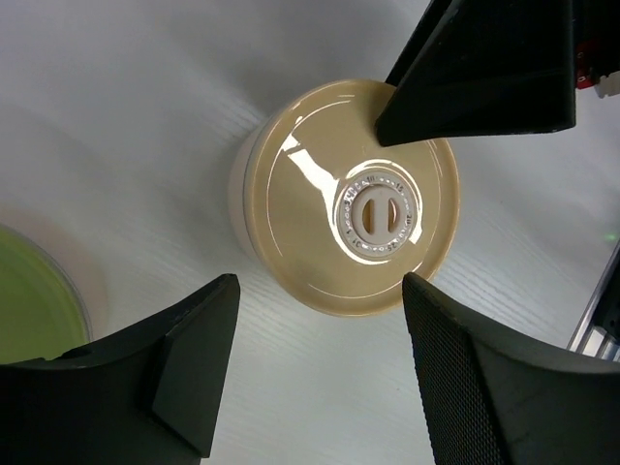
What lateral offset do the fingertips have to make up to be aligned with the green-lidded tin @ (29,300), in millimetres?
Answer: left by 105 millimetres
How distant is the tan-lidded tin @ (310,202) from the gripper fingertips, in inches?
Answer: ~1.7 inches
